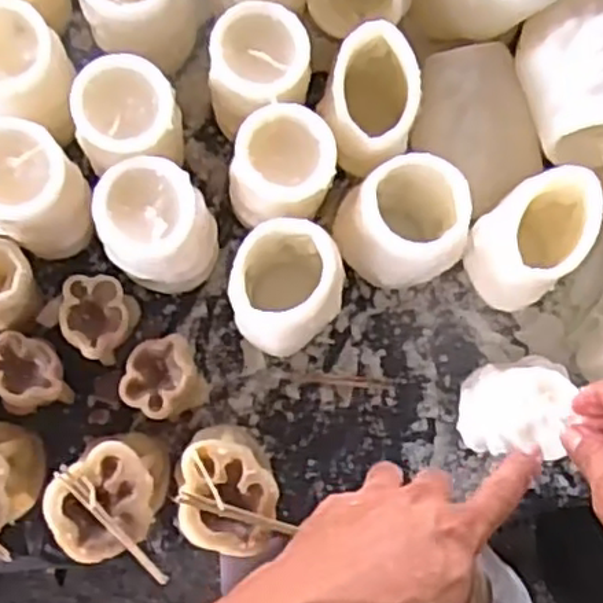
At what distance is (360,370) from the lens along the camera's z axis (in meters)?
0.57

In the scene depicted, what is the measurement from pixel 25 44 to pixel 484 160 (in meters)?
0.30

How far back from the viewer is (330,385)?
56.8 centimetres

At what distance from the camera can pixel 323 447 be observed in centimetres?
55.8

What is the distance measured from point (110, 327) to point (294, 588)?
0.23 meters

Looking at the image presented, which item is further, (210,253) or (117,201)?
(210,253)

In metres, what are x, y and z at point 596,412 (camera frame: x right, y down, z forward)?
(0.159, 0.060, 0.434)

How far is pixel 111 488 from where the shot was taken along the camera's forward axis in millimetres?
476

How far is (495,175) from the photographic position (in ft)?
1.84

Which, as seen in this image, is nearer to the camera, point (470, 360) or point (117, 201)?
point (117, 201)

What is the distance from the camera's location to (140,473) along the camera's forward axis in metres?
0.48

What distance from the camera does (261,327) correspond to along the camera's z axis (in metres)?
0.49

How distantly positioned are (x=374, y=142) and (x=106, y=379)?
0.24 meters

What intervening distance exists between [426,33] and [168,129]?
0.23 metres

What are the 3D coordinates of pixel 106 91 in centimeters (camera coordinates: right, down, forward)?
(-11.5, -12.4, 48.3)

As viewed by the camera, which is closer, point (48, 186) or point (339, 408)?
point (48, 186)

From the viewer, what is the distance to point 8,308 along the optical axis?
1.563ft

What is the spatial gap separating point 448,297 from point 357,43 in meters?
0.19

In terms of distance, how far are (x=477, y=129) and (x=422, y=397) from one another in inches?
7.42

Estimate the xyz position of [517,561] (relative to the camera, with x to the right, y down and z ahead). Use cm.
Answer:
(33.0, 39.8, 122.8)

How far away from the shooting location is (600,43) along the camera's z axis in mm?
516
